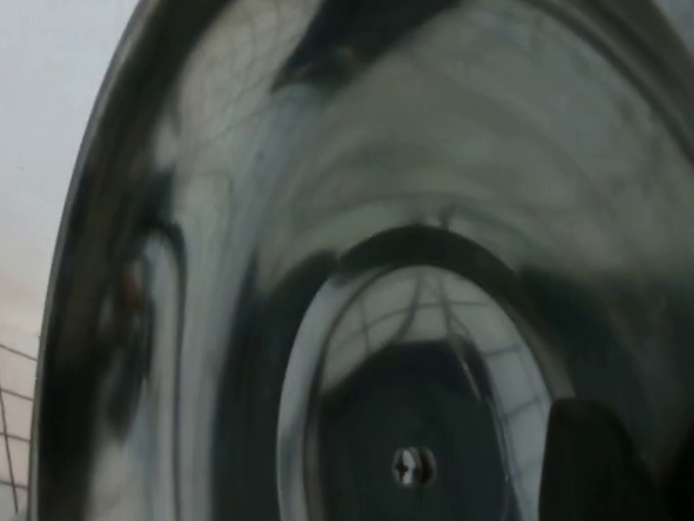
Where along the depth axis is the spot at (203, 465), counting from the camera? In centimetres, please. It's roughly 20.5 cm from the lens.
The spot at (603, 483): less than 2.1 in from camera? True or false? false
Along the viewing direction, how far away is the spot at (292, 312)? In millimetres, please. 206 mm from the camera.
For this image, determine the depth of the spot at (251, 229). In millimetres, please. It's about 203 mm away.
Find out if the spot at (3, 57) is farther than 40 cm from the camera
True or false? true
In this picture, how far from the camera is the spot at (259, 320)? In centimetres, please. That's 20.8 cm.
